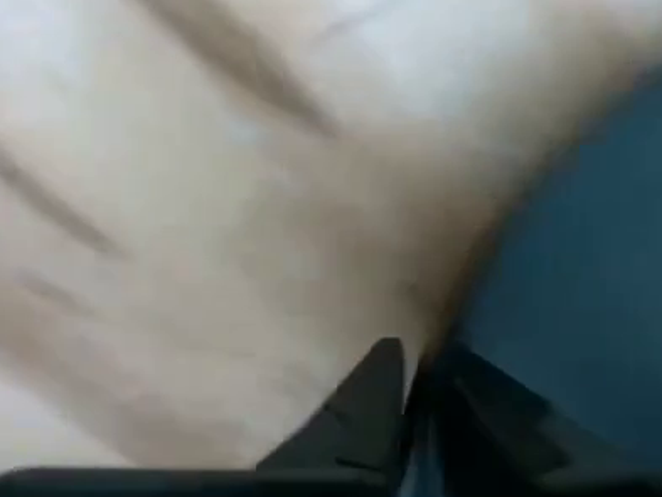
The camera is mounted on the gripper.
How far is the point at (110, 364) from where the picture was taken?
4.5 in
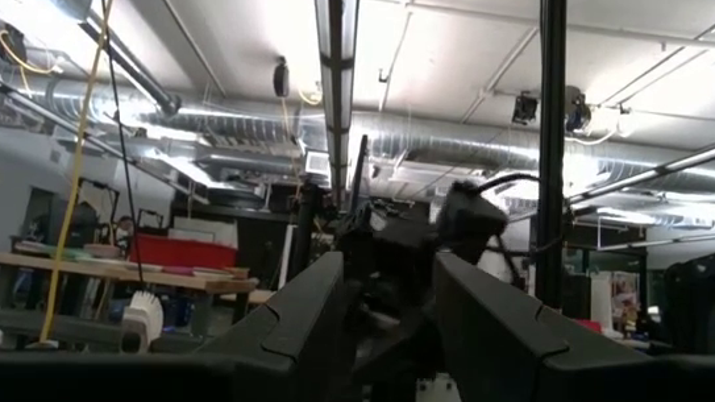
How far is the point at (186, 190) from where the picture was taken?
211.9 in
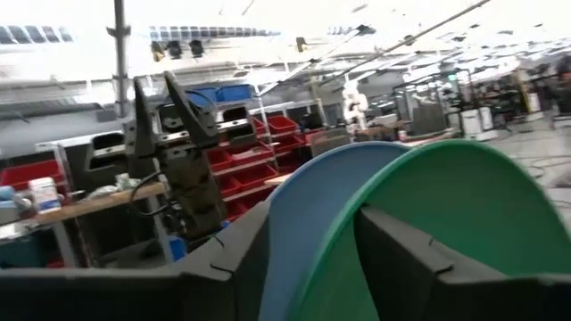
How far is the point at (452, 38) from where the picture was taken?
198.9 in
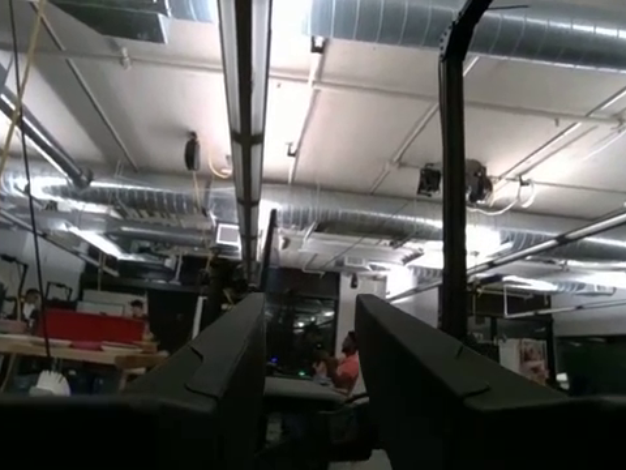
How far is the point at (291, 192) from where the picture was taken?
162.3 in
